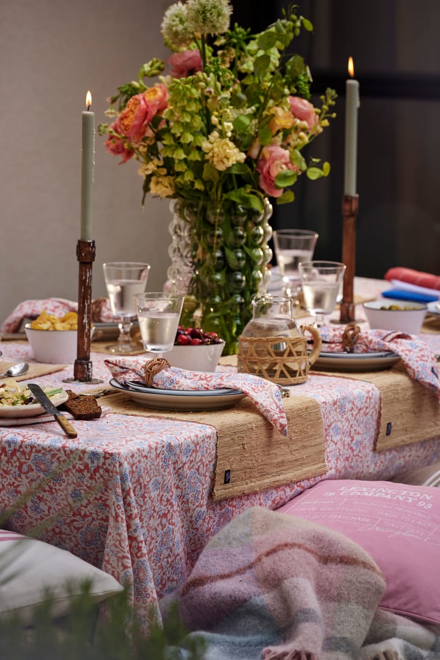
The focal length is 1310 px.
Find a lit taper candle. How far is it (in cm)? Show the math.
Location: (88, 169)
Opposite edges: (85, 240), (89, 92)
Size in the image = √((89 - 85)² + (240 - 92)²) = 148 px
Physical size ≈ 29.8 cm
Distance = focal length · physical size / size in the image = 1310 · 29.8 / 148 = 263.8 cm
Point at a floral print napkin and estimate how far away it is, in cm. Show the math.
Location: (207, 382)
Opposite edges: (104, 361), (282, 403)
Size in the image = √((282 - 104)² + (403 - 361)²) = 183 px
Physical size ≈ 34.4 cm
Distance = focal length · physical size / size in the image = 1310 · 34.4 / 183 = 246.3 cm
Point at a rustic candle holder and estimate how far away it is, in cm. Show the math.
Location: (84, 314)
Opposite edges: (83, 381), (85, 241)
Size in the image = √((85 - 83)² + (381 - 241)²) = 140 px
Physical size ≈ 28.4 cm
Distance = focal length · physical size / size in the image = 1310 · 28.4 / 140 = 265.7 cm
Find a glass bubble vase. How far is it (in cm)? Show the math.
Location: (219, 263)
Opposite edges: (217, 203), (224, 354)
Size in the image = √((224 - 217)² + (354 - 203)²) = 151 px
Physical size ≈ 34.5 cm
Distance = focal length · physical size / size in the image = 1310 · 34.5 / 151 = 299.3 cm
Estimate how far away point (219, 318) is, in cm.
299.8
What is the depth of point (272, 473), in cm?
246.2
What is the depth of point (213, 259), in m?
2.979
